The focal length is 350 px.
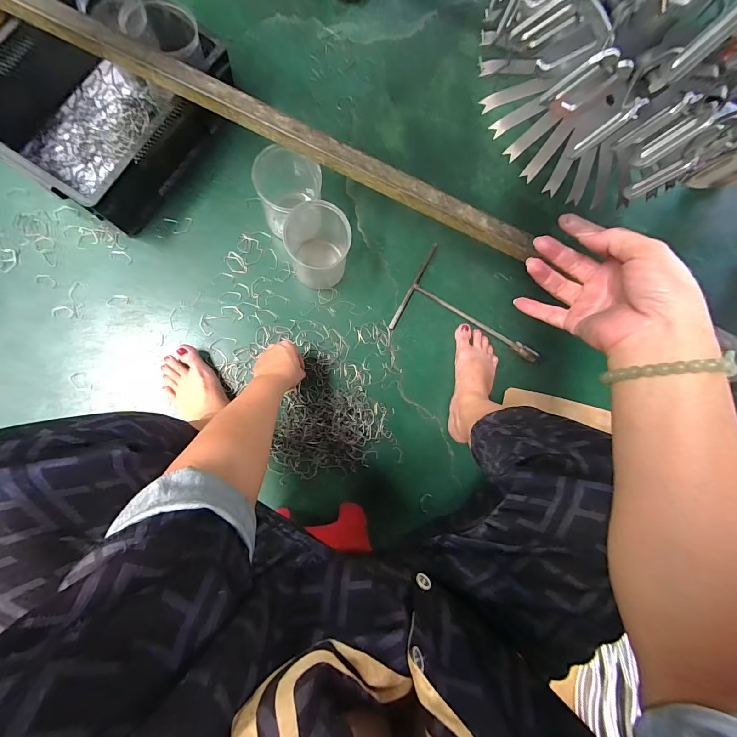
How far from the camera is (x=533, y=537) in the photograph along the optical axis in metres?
0.290

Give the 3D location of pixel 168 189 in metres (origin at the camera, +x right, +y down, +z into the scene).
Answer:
(-0.356, -0.320, 0.622)

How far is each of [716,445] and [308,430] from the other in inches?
20.12

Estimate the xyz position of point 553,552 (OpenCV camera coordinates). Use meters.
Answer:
(0.144, 0.144, 0.272)

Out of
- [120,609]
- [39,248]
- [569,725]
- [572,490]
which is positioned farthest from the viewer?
[39,248]

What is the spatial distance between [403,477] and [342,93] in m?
0.770

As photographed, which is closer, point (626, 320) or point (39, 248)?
point (626, 320)

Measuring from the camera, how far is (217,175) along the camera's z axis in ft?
2.102

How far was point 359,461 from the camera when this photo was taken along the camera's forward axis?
648 millimetres

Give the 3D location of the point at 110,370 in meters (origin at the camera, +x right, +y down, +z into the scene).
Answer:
(-0.444, 0.003, 0.601)

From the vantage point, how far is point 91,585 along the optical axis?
0.174m

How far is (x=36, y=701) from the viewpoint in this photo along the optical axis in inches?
4.67

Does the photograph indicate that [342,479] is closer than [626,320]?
No

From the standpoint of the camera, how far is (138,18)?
549 millimetres

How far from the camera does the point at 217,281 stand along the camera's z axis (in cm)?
62.8

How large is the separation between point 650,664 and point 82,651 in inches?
12.23

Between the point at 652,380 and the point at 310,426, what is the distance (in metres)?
0.487

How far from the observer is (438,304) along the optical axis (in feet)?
2.246

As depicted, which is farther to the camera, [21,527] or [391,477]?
[391,477]

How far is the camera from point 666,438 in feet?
0.702

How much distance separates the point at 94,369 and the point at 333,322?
41.8cm

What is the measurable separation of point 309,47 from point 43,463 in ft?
2.850

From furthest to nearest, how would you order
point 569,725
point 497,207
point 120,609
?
point 497,207, point 569,725, point 120,609
